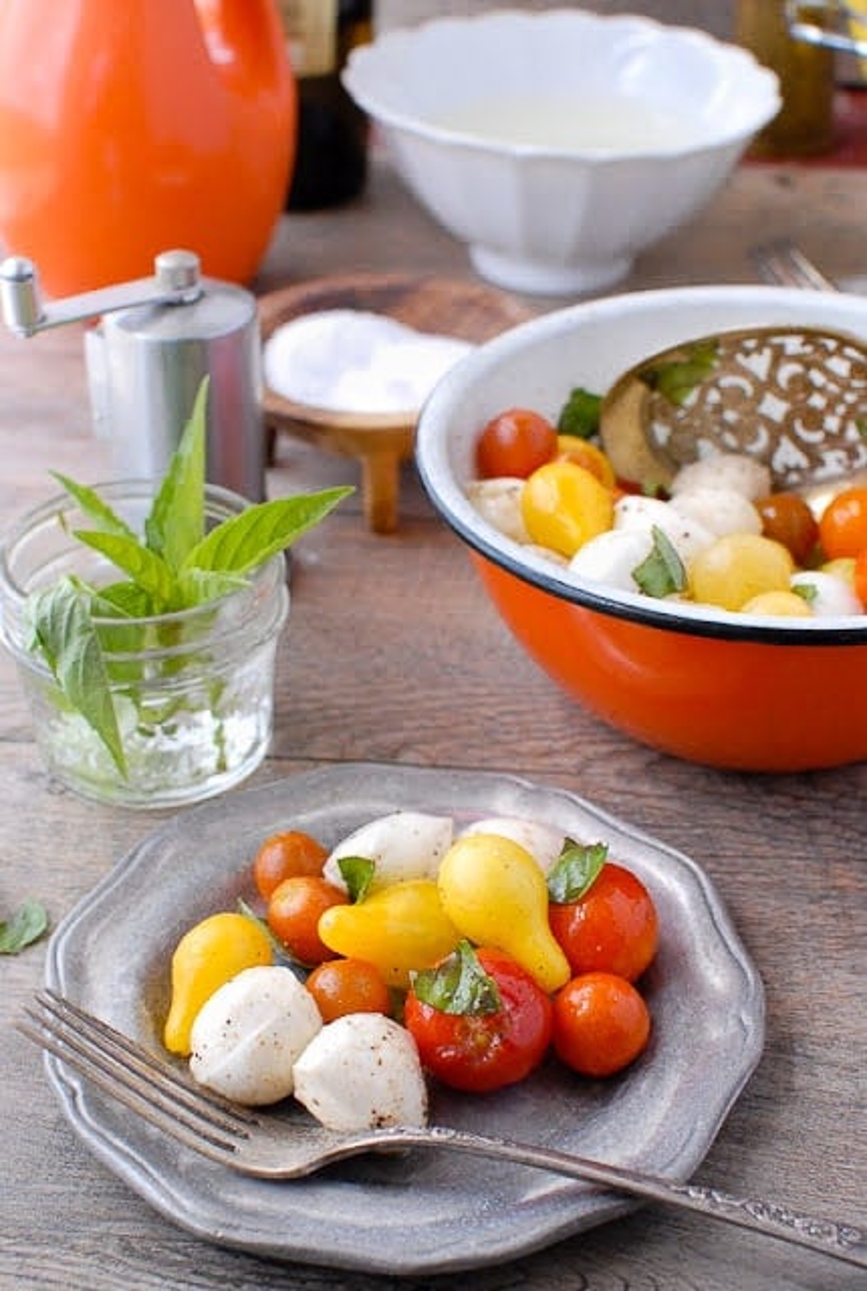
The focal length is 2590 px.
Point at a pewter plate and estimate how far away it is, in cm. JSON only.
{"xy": [531, 1110], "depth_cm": 56.8}
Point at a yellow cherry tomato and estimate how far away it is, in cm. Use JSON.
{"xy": [503, 904], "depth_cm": 57.5}
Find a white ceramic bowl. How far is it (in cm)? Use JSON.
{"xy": [561, 134], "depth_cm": 97.4}
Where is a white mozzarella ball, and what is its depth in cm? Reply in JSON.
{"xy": [253, 1035], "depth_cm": 55.7}
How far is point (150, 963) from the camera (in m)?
0.597
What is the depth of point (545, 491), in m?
0.670
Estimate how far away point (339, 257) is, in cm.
100.2
